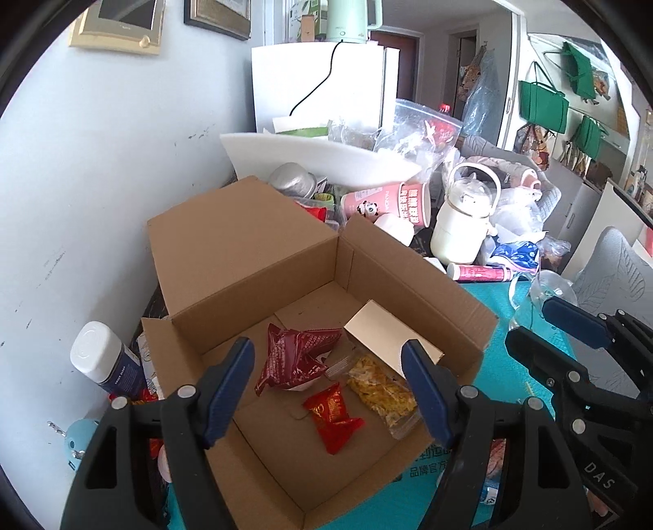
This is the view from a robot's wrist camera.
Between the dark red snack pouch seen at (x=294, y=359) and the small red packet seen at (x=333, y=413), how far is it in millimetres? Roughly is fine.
68 mm.
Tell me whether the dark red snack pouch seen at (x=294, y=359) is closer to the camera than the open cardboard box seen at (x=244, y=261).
Yes.
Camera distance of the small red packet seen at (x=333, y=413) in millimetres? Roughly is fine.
219 mm.
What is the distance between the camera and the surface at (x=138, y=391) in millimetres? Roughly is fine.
233 mm.
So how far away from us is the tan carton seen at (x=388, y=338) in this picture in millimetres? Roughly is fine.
239 mm.
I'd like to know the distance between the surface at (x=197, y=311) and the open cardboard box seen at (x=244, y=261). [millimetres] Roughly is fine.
81 mm.
